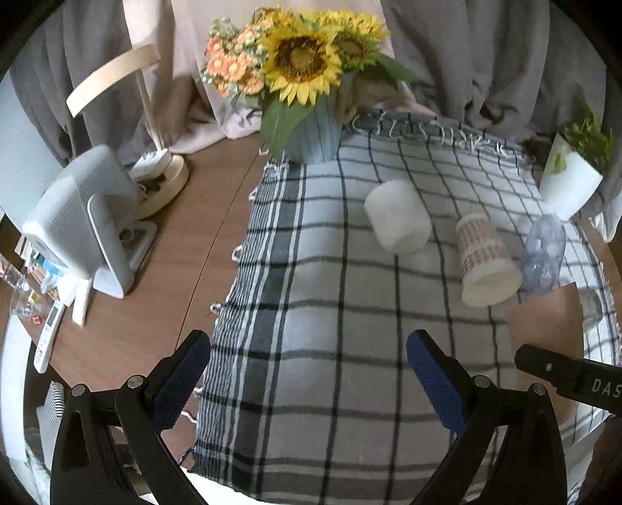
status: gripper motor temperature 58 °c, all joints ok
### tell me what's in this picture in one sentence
a robot gripper is over a wooden table with a checked cloth, some cups, a vase of flowers, a small potted plant and a few white items off to the left.

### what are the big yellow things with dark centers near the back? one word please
sunflowers

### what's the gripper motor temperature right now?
the gripper motor is at 58 °c.

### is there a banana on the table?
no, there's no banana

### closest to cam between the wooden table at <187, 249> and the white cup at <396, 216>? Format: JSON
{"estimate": "white cup"}

